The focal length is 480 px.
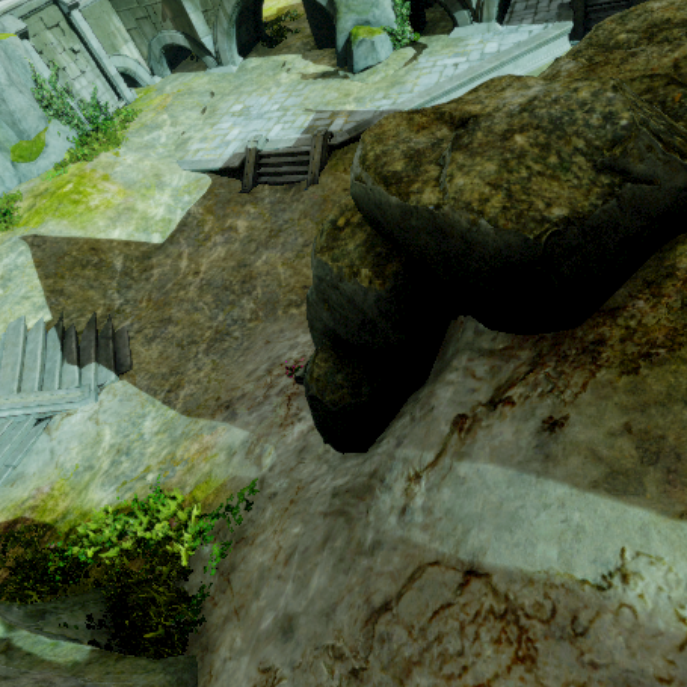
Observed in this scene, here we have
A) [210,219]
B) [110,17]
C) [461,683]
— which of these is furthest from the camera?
[110,17]

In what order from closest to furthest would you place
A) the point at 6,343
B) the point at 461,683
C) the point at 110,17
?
1. the point at 461,683
2. the point at 6,343
3. the point at 110,17

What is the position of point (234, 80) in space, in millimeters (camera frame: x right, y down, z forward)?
(-5775, -14101, 24965)

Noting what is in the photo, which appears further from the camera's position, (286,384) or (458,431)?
(286,384)

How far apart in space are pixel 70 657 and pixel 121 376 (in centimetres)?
972

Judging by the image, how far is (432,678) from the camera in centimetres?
350

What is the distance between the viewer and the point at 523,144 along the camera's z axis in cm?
377

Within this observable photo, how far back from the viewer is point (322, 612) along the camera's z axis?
474 cm

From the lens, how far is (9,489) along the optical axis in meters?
12.7

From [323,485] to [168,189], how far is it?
654 inches

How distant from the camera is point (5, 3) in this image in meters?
23.1

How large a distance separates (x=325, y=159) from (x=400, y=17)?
344 inches

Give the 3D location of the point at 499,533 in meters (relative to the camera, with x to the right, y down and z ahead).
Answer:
(1.14, 1.37, 3.61)

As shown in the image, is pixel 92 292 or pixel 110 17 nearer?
pixel 92 292

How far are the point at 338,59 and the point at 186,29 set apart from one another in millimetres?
9884

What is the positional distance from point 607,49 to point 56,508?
45.0 feet

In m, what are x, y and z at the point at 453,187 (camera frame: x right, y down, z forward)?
(0.89, -1.26, 3.73)

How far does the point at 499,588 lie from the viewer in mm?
3399

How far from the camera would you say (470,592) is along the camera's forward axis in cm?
356

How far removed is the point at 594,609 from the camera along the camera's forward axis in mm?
2934

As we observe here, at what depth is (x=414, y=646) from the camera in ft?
12.2

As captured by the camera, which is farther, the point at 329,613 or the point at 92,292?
the point at 92,292

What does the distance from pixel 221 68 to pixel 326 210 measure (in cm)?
1585
